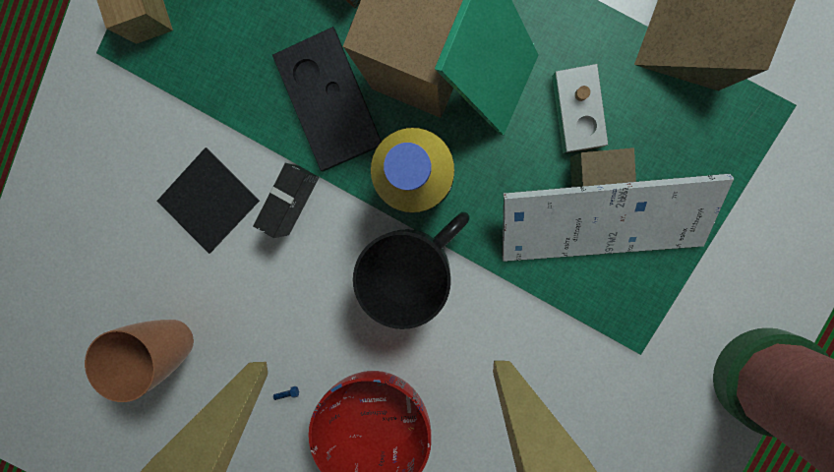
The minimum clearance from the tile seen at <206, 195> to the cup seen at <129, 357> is 3 inches.
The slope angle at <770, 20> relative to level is 40°.
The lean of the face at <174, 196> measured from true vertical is 90°.
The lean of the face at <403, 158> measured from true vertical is 90°.
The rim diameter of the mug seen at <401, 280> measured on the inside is 3 inches.
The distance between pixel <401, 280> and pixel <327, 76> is 8 inches.
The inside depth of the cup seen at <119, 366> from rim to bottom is 3 inches.
